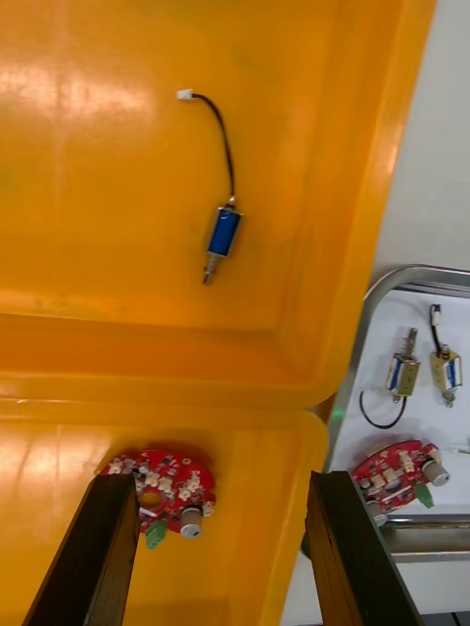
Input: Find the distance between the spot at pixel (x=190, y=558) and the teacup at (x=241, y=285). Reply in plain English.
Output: I don't see any teacup in this image.
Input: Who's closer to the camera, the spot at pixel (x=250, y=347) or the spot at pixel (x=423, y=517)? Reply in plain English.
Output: The spot at pixel (x=250, y=347) is nearer the lens.
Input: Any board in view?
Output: Yes
